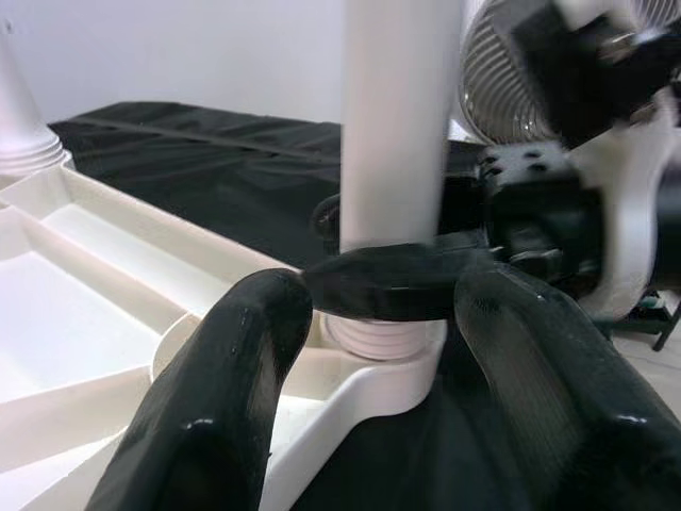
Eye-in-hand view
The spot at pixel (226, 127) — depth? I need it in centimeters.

56.5 cm

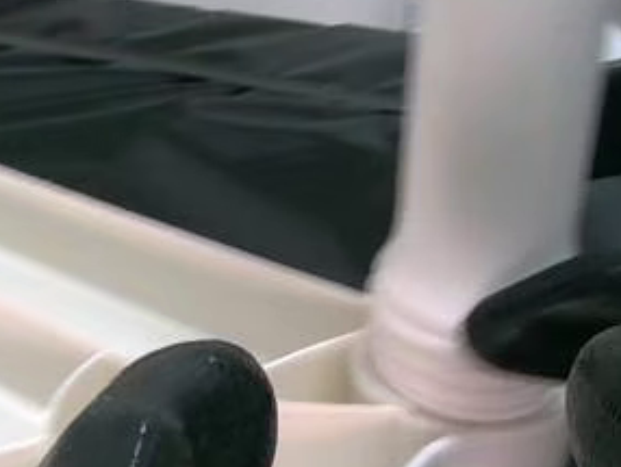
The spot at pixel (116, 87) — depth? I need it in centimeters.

48.4 cm

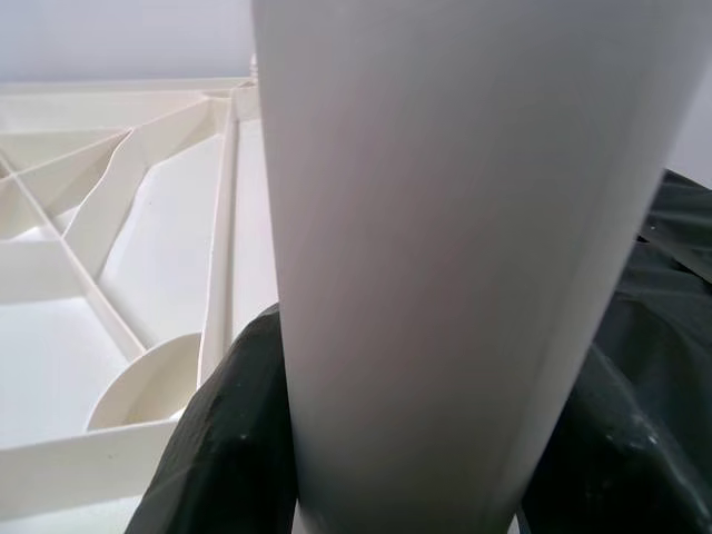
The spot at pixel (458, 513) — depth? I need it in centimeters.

5.9 cm

